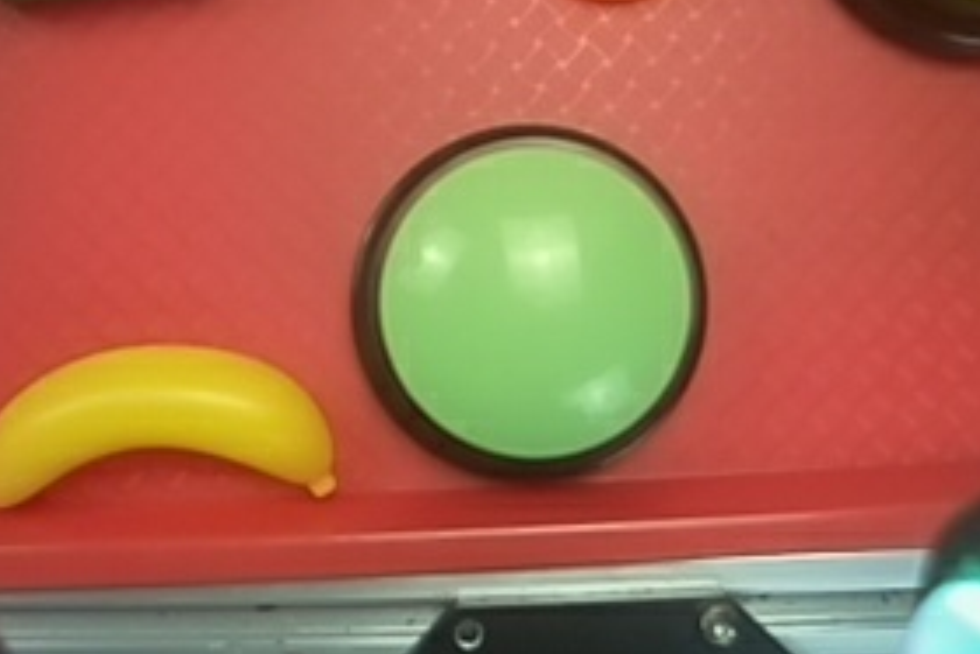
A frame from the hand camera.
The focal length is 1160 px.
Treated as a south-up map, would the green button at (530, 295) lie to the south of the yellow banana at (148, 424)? yes
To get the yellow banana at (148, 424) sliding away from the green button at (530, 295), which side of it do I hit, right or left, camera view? right
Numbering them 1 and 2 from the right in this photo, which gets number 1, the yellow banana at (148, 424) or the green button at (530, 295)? the green button
